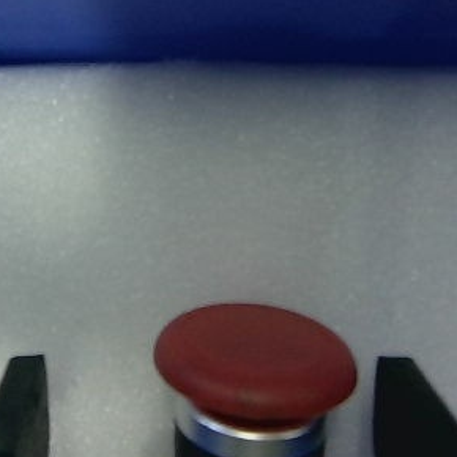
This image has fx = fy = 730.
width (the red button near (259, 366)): 3.7cm
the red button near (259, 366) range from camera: 13.1cm
